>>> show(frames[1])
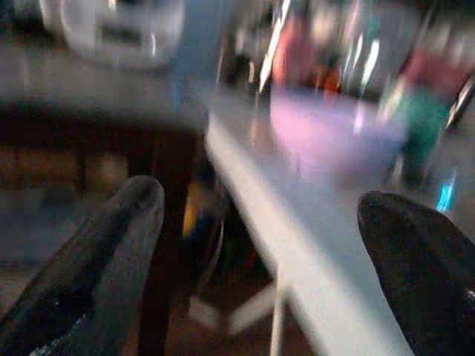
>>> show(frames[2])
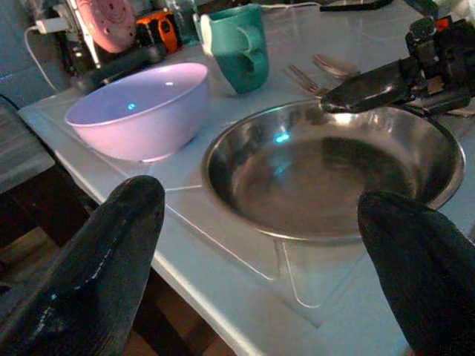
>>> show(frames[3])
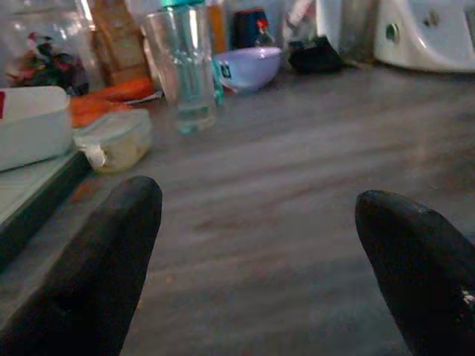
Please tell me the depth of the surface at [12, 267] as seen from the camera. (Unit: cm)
20.8
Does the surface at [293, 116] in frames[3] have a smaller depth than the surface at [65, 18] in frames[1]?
yes
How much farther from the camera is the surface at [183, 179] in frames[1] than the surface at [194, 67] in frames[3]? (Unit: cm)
10.4
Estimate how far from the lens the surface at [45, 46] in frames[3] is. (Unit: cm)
55.8
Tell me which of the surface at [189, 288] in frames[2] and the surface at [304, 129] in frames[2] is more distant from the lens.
surface at [304, 129] in frames[2]
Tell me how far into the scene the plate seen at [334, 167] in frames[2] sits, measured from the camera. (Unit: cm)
22.7
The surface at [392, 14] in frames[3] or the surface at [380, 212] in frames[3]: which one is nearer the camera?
surface at [380, 212] in frames[3]
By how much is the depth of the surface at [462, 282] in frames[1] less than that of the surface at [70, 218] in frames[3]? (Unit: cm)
19.4
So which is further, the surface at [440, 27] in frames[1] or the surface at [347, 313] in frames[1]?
surface at [440, 27] in frames[1]
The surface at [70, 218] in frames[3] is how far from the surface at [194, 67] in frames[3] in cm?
24.9
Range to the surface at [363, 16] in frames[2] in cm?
56.0
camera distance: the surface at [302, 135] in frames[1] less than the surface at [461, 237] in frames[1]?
no
